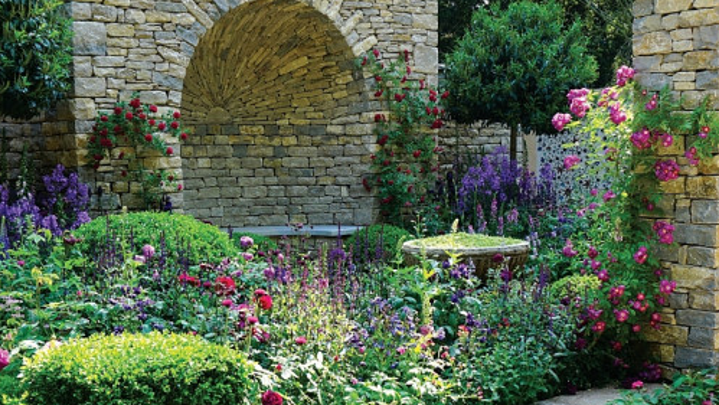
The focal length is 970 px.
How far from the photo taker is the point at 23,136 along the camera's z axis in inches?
327

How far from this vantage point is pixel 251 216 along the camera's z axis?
10.9 meters

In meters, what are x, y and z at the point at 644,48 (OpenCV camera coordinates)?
(1.47, -0.79, 5.16)

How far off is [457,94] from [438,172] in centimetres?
88

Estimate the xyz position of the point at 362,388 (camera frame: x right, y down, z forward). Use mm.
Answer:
(12, 817, 4208)

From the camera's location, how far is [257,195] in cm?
1095

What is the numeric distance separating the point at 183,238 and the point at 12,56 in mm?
1810

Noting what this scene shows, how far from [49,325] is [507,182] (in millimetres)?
6367

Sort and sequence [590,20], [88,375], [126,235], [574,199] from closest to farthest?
[88,375] < [126,235] < [574,199] < [590,20]

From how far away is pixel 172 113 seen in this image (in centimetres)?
863

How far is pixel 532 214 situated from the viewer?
935 centimetres

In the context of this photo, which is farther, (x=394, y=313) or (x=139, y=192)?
(x=139, y=192)

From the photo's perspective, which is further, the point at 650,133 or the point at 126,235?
the point at 126,235

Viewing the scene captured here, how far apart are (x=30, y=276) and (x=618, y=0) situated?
42.9 ft

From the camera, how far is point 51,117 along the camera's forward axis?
8.29m

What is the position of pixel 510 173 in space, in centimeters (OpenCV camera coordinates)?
(158, -29, 1030)

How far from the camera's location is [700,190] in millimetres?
4948

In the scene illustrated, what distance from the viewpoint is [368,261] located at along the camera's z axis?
7309 millimetres

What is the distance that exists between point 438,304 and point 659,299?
1.18 metres

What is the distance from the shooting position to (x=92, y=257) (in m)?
6.08

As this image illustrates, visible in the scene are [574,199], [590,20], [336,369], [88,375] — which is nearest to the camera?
[88,375]

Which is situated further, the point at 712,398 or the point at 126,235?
the point at 126,235

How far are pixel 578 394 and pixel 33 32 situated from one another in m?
4.55
